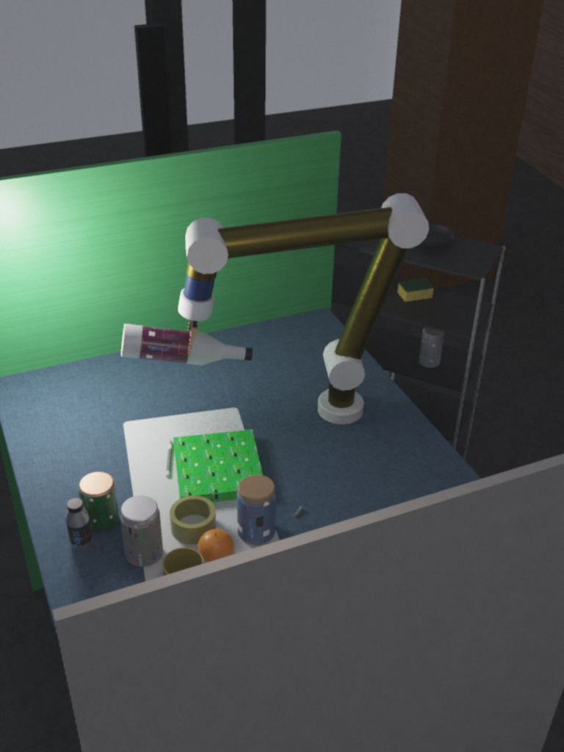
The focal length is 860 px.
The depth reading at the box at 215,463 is 1.97 m.
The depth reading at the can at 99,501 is 1.77 m.
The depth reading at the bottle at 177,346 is 1.97 m.
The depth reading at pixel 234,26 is 4.17 m.
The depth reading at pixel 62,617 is 1.14 m.
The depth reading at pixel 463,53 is 3.64 m.
